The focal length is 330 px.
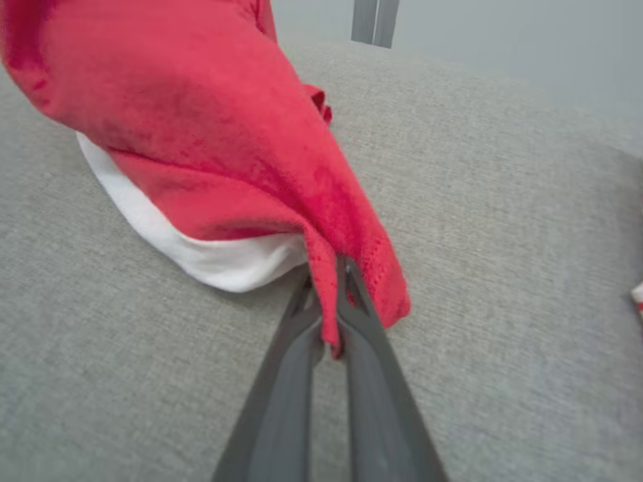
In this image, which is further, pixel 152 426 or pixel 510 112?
pixel 510 112

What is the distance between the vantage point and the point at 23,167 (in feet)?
0.57

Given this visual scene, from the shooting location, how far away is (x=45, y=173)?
0.17 m

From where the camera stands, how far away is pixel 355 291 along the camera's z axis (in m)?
0.09

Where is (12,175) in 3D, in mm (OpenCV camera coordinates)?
(-167, -36, 170)

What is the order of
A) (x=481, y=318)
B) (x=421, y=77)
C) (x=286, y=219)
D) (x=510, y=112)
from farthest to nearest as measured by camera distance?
(x=421, y=77), (x=510, y=112), (x=481, y=318), (x=286, y=219)

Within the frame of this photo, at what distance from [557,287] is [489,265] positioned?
28mm

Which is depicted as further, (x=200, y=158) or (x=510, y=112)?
(x=510, y=112)

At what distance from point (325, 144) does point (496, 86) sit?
0.22m

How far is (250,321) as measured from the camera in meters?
0.12

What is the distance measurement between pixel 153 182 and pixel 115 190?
0.116 feet

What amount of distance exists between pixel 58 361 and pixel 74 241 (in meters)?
0.05

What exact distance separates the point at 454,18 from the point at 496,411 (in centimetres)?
58.8

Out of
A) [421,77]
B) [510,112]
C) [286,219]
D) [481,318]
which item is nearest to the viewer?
[286,219]

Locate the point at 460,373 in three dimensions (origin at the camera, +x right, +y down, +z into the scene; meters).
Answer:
(0.049, 0.047, 0.117)

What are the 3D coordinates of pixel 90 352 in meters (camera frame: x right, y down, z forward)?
(-0.085, 0.041, 0.118)

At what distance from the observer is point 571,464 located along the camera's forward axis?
0.333 feet

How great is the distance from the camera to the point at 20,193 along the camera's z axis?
0.16 m

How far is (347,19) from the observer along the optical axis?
1.901 ft

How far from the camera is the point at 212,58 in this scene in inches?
4.51

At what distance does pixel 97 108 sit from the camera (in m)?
0.12

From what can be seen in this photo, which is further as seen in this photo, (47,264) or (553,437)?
(47,264)

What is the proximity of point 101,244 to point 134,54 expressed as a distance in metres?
0.08
